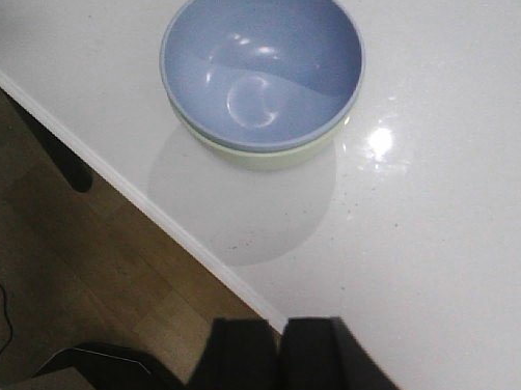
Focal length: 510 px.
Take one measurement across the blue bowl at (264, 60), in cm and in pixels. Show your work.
Actual size ≈ 13.2 cm
Edges: (161, 67), (362, 67)
Size in the image = 362 - 161 = 201 px
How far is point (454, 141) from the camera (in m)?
0.391
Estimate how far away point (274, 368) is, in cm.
9.2
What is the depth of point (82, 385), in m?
0.885
